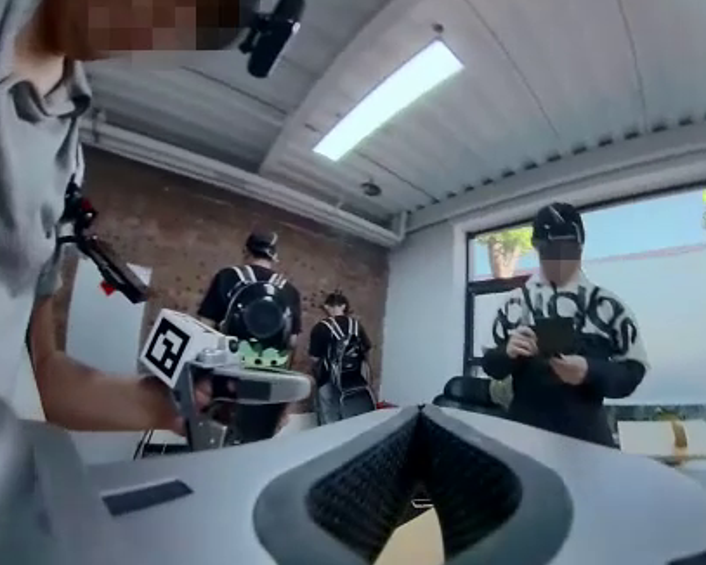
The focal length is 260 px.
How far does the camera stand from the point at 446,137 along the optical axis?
6.339 feet

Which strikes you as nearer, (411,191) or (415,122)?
(415,122)

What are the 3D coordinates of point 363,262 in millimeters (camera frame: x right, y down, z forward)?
(130, -259, 3449)

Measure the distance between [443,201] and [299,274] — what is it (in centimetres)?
185.8

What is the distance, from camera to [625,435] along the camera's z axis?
32.34 inches

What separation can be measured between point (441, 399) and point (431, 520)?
3.603ft

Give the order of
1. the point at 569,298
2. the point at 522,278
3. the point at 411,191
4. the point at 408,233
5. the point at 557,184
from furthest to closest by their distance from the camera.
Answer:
the point at 408,233
the point at 411,191
the point at 522,278
the point at 557,184
the point at 569,298

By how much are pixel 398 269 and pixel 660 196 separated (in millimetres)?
3077

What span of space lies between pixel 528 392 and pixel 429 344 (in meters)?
2.184

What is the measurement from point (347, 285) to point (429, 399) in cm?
165.8

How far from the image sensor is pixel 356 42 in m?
1.110

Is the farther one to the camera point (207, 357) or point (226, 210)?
point (226, 210)

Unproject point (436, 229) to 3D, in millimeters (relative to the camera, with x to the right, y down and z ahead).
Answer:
(1003, -658, 3067)

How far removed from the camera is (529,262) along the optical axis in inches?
88.36

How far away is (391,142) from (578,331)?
2.093 m

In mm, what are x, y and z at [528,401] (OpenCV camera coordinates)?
(562, 409, 699)

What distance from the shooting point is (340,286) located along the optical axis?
321.4cm

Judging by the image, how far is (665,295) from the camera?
1134 mm

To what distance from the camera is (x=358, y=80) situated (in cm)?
156.9

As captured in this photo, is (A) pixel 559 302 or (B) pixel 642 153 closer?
(A) pixel 559 302

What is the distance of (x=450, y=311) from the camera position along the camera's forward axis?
2.697 meters

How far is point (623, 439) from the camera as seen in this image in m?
0.796

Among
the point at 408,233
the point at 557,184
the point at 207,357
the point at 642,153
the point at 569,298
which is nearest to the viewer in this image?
the point at 207,357
